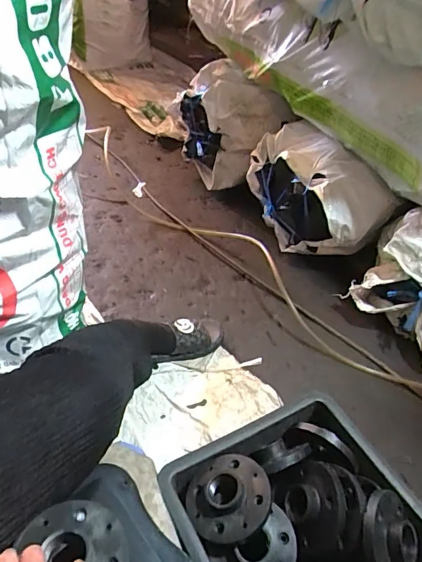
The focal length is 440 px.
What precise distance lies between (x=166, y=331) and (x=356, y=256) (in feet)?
1.849

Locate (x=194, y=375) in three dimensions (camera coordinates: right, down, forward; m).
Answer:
(-0.034, 0.194, 0.903)

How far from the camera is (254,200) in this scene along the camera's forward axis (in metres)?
1.305

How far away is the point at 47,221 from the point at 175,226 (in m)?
0.668

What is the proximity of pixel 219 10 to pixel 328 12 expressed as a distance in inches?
24.19

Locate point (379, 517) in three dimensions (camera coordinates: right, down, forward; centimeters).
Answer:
(17.6, 24.9, 46.3)

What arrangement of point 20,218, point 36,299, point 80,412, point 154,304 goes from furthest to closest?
point 154,304, point 36,299, point 20,218, point 80,412

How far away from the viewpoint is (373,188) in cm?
106.8

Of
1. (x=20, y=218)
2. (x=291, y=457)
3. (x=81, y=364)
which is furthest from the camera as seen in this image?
(x=20, y=218)

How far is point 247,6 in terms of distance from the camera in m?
1.148

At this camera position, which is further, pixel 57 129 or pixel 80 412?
pixel 57 129

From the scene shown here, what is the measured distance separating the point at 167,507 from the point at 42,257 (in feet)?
1.258

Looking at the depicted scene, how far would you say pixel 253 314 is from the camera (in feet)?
3.466

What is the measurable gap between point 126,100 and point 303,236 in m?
1.222

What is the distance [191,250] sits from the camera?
3.987 feet

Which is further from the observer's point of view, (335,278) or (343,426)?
(335,278)

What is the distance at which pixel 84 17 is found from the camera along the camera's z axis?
7.065 ft

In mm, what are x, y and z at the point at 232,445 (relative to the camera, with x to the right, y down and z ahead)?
(27, 204, 547)

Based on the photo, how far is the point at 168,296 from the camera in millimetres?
1071

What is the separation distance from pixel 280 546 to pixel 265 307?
0.632 m

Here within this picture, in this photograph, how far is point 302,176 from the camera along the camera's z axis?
3.716 ft

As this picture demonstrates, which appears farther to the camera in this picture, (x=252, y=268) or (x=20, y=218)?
(x=252, y=268)

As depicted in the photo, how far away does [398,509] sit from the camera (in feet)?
1.649
